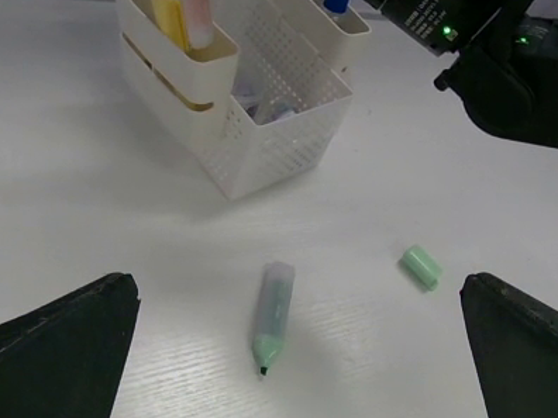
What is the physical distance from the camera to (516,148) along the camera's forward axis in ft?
2.351

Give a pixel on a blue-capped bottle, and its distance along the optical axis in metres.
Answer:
(338, 3), 0.522 metres

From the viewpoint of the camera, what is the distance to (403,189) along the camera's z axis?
604 mm

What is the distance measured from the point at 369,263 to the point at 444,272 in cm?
8.4

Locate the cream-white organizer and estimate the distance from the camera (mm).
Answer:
(275,145), 491 mm

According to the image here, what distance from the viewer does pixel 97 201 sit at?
0.484m

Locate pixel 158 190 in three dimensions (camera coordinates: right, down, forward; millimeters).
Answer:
(-108, -16, 508)

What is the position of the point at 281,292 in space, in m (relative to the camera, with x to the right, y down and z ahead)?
(0.002, 0.071, 0.474)

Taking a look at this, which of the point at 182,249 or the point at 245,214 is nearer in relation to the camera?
the point at 182,249

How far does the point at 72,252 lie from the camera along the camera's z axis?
448 mm

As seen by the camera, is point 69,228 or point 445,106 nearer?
point 69,228

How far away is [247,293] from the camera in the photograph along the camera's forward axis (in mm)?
470

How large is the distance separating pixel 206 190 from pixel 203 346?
15.6 cm

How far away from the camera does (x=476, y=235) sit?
0.594m

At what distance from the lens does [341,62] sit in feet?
1.735

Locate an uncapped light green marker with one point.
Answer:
[272,318]

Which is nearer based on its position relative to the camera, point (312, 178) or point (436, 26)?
point (436, 26)

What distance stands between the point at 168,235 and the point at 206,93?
0.420 feet

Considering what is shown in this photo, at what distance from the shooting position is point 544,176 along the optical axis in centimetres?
69.8

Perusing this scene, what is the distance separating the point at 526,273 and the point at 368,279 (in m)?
0.197
